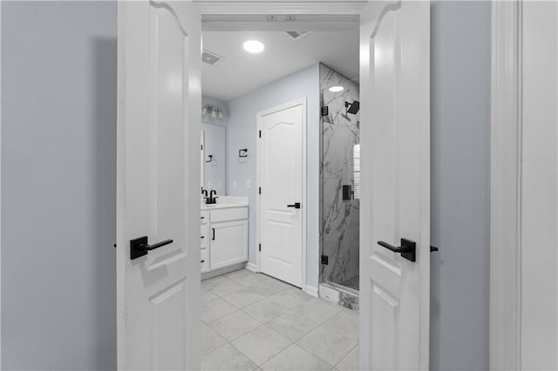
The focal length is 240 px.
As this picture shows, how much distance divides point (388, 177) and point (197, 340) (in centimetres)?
119

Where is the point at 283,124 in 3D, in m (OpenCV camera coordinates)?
(0.06, -0.74, 2.89)

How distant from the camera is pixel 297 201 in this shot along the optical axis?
274 centimetres

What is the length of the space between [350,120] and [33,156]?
2904 millimetres

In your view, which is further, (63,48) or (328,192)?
(328,192)

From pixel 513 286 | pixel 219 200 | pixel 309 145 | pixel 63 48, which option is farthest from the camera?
pixel 219 200

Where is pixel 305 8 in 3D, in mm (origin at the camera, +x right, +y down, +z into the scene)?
(136, -909, 1209)

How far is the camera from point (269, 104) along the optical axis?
10.0 ft

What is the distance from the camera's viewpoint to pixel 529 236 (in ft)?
2.48

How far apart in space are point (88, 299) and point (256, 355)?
3.72 feet

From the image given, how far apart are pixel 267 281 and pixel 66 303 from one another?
2.19 metres

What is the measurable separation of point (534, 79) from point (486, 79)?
14cm

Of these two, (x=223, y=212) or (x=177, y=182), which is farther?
(x=223, y=212)

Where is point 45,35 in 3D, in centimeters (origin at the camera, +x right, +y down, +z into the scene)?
(-92, -59, 93)

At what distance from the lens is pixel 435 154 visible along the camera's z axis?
37.7 inches

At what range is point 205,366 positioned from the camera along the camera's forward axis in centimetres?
152

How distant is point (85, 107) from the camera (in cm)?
99

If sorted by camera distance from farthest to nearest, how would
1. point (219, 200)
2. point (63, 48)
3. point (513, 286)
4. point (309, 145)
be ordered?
1. point (219, 200)
2. point (309, 145)
3. point (63, 48)
4. point (513, 286)

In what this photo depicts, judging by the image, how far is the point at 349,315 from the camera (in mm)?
2137

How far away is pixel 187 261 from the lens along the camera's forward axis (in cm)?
110

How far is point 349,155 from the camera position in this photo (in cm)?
298

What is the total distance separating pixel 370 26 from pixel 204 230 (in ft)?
8.53

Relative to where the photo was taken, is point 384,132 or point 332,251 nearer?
point 384,132
